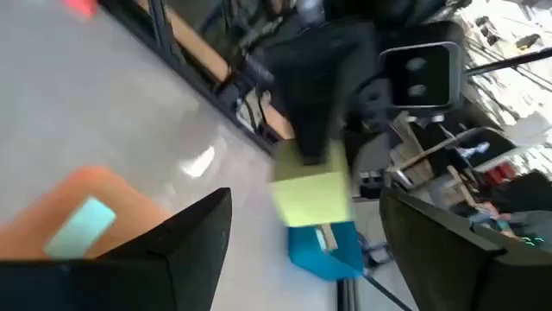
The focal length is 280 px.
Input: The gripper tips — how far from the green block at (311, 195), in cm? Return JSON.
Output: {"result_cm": 1.0}
